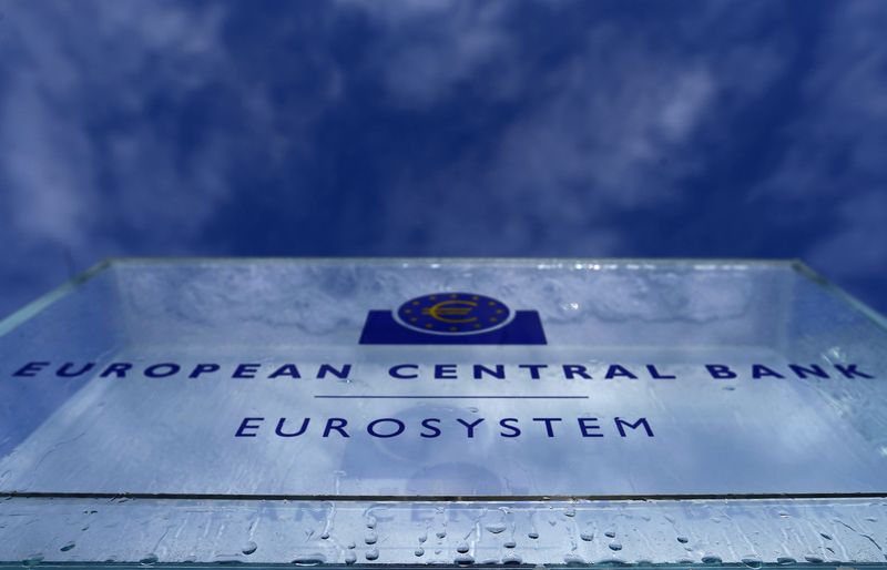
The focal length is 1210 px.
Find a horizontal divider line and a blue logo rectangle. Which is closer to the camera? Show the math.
Horizontal divider line: at (426, 398), depth ≈ 152.3 cm
Blue logo rectangle: at (454, 322), depth ≈ 178.7 cm
Comparison: 152.3 < 178.7
Closer: horizontal divider line
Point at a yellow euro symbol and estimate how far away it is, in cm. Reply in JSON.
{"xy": [451, 311], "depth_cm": 182.8}
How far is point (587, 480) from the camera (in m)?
1.344
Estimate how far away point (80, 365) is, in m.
1.628
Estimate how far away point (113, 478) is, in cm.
136.4
